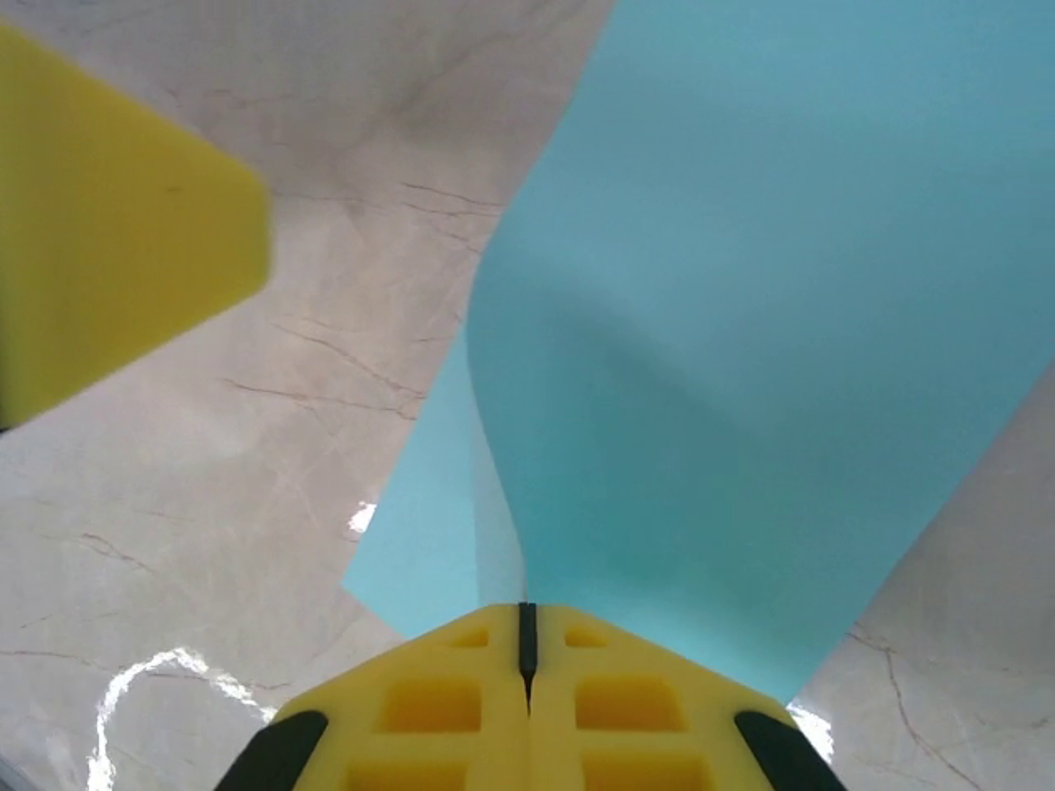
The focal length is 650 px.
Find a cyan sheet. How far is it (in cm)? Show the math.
Pixel: (760, 322)
Edge pixels: (503, 222), (997, 433)
Span in the image = sqrt((997 - 503)**2 + (433 - 222)**2) = 537 px
Actual span ~ 9.7 cm
Depth = focal length * actual span / span in the image = 650 * 9.7 / 537 = 11.7 cm
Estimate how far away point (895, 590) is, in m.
0.11
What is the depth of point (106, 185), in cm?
6.3
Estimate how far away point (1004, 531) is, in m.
0.11
